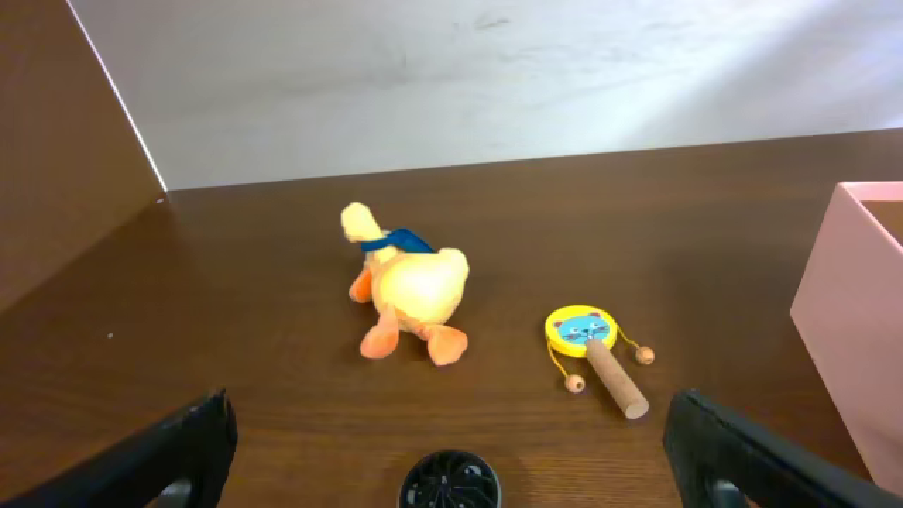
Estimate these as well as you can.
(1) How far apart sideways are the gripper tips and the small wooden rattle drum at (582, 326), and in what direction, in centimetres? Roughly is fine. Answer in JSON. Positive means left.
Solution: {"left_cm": -9}
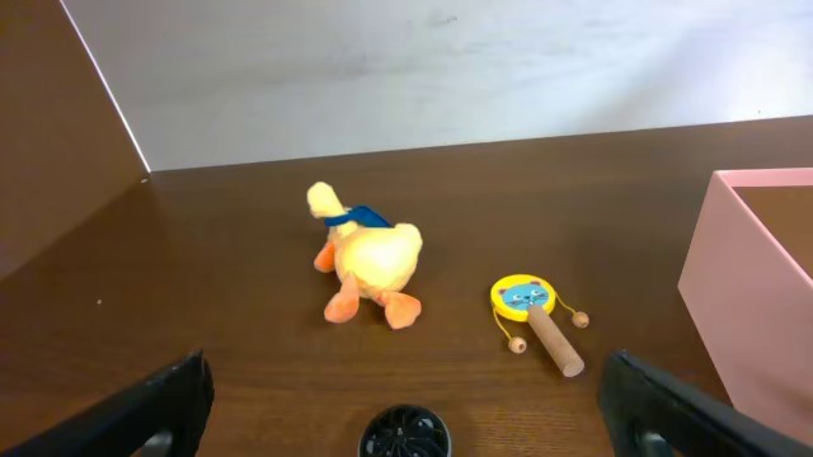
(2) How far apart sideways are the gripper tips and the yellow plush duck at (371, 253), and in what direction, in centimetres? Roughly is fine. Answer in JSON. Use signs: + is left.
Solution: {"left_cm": 3}
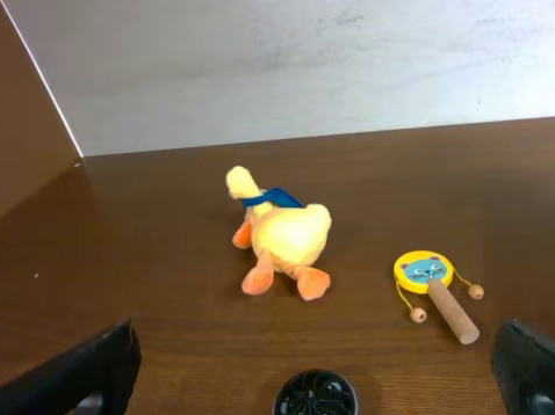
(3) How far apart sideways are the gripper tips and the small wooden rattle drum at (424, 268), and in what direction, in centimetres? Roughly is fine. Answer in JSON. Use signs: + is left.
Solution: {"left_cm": -9}
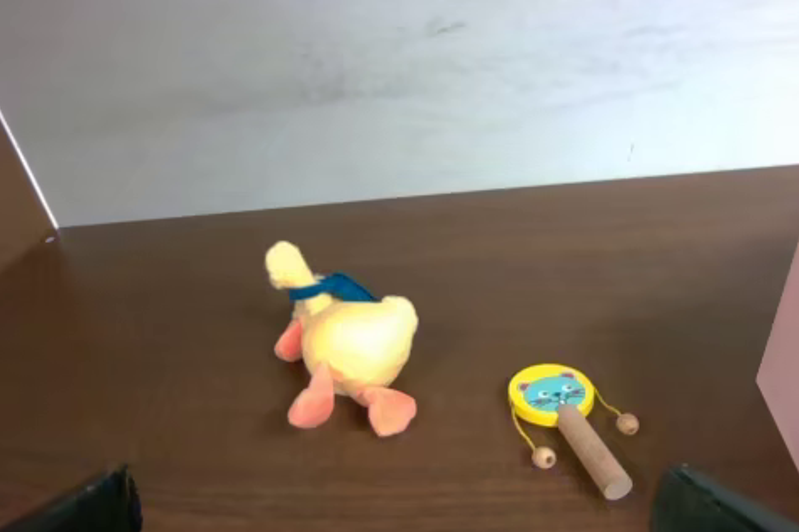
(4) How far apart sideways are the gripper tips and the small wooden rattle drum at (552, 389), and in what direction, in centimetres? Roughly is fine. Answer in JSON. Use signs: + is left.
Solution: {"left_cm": -9}
